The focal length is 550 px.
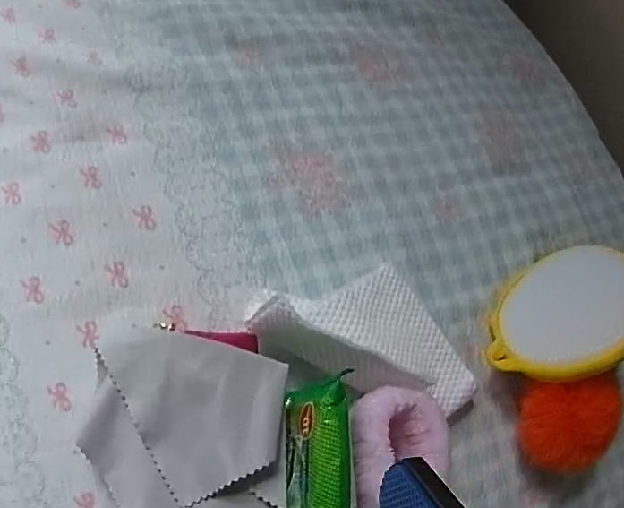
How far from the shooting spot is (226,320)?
304mm

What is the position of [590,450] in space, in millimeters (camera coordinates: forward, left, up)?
(287, -175, -108)

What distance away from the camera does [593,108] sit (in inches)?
24.82

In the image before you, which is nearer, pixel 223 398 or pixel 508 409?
pixel 223 398

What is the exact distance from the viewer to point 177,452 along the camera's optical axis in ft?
0.765

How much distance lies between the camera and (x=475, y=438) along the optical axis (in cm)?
32.6

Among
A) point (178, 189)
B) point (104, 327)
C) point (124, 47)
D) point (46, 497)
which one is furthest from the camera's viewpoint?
point (124, 47)

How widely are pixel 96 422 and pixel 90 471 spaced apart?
0.039m

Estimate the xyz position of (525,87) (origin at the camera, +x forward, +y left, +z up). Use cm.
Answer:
(45.7, -20.0, 14.8)

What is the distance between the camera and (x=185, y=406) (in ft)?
0.786

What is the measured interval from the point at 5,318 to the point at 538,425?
31.4 centimetres

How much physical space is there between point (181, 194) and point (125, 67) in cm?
10.2

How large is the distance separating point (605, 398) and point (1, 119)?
40.7cm

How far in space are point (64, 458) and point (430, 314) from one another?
0.232 meters

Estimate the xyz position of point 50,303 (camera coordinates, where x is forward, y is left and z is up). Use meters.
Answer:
(0.275, 0.141, -0.026)

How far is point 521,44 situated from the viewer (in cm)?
48.3

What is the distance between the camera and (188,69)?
13.93 inches

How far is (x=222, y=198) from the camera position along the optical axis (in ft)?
1.077

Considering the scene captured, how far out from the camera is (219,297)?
30.7 cm

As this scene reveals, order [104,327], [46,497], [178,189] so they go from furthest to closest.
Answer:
1. [178,189]
2. [104,327]
3. [46,497]

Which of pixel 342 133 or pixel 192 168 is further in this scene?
pixel 342 133

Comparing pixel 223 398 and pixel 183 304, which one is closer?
pixel 223 398

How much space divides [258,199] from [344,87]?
0.385ft
